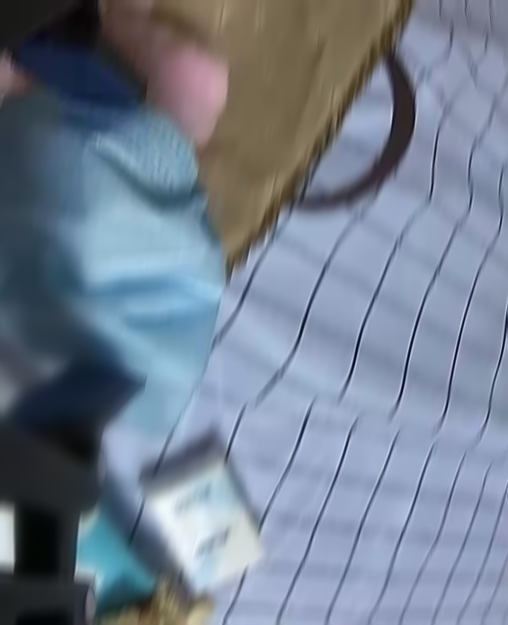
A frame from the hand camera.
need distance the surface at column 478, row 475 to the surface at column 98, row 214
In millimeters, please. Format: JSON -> {"value_mm": 437}
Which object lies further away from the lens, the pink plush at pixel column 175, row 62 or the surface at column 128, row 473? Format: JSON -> {"value": "surface at column 128, row 473"}
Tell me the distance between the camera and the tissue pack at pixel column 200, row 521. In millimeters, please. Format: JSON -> {"value_mm": 343}
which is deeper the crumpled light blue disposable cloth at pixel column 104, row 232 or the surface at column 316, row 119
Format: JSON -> {"value": "surface at column 316, row 119"}
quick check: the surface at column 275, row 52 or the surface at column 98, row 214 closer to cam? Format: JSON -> {"value": "surface at column 98, row 214"}
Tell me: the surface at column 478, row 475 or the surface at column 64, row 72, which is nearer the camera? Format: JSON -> {"value": "surface at column 64, row 72"}
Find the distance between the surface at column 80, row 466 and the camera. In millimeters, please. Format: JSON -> {"value_mm": 98}
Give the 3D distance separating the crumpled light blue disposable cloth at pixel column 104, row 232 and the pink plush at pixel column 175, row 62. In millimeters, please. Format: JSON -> {"value_mm": 127}
